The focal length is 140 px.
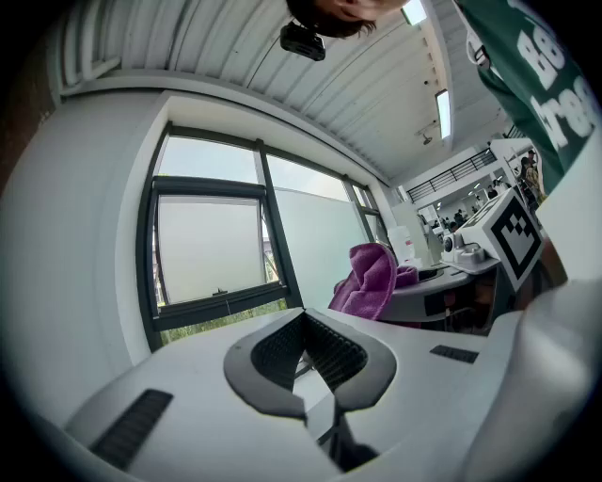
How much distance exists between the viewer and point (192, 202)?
2.816 ft

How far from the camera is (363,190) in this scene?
2776mm

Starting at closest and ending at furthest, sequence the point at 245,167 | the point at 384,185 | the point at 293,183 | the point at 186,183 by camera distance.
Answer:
the point at 186,183 < the point at 245,167 < the point at 293,183 < the point at 384,185

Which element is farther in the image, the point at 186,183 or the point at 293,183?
the point at 293,183

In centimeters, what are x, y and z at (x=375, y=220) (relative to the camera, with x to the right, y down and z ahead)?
(146.3, -37.4, 263.2)

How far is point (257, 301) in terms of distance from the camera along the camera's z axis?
0.824 metres

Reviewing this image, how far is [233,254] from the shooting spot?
1.011 m

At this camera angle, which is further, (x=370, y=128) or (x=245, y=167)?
(x=370, y=128)

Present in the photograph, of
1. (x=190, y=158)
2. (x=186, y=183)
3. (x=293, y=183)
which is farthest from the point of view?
(x=293, y=183)

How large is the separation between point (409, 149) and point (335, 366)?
3.760 metres

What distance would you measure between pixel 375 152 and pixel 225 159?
2632 mm

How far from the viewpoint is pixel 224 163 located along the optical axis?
3.568 ft

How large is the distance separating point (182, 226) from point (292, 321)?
1.095 m

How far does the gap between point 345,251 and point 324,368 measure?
1721 mm

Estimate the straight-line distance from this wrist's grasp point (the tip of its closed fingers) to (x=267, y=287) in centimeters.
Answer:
85.5

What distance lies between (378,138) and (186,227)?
2925 millimetres

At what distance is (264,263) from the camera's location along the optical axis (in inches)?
45.98

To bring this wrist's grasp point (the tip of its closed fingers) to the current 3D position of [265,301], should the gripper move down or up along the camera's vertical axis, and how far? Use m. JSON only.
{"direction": "down", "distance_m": 0.348}

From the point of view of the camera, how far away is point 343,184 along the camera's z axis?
2.382 metres

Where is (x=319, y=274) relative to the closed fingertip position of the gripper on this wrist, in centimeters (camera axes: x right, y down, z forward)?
(15.7, 28.3, 122.6)

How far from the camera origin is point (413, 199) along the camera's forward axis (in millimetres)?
3242

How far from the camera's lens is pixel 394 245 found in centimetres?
157.3

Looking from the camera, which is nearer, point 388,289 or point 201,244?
point 388,289

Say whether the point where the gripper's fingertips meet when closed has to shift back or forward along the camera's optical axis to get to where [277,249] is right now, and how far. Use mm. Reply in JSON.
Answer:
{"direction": "forward", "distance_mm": 921}

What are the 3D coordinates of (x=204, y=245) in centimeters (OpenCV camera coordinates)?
(-68.6, 4.0, 88.6)

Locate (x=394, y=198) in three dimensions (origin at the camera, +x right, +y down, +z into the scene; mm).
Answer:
(2349, -1053, 3174)

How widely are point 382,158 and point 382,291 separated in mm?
3392
